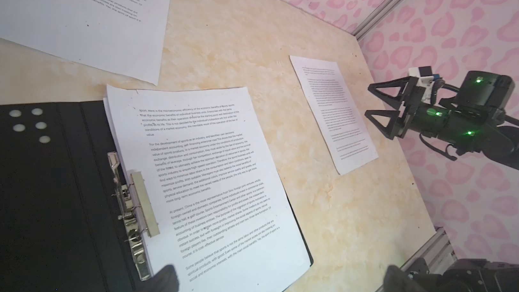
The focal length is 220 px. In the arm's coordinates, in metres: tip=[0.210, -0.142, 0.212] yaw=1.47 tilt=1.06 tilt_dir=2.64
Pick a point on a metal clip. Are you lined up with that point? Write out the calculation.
Metal clip: at (123, 197)
Spot straight below the gripper: (173, 276)
Gap right in the picture ≈ -0.067 m
Gap up in the picture ≈ 0.074 m
Picture right, in the arm's axes = (cos(yaw), sin(yaw)) = (cos(1.47), sin(1.47)) = (0.101, 0.995)
Picture up, in the arm's axes = (-sin(yaw), cos(yaw)) = (-0.995, 0.101)
Move = gap right × picture right + gap up × picture up = -0.067 × (0.101, 0.995) + 0.074 × (-0.995, 0.101) = (-0.080, -0.059) m
Goal = tip + move = (0.210, -0.142) + (-0.080, -0.059) = (0.130, -0.201) m
Distance to move = √((-0.080)² + (-0.059)²) = 0.099 m
Lined up (within 0.02 m)? 0.099 ≥ 0.02, so no
